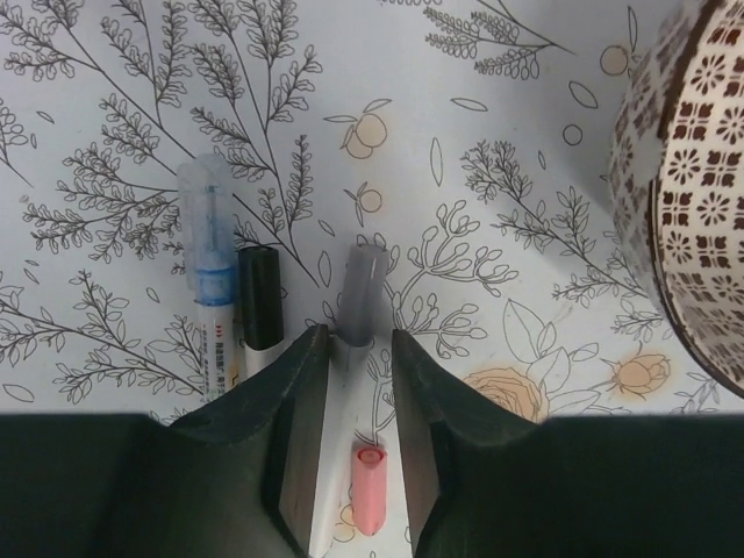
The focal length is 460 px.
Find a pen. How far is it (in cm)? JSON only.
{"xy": [259, 278], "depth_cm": 13.6}
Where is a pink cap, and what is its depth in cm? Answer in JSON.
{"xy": [370, 459], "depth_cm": 16.0}
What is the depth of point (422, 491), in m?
0.075
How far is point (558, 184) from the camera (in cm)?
14.0
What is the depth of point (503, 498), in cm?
4.3
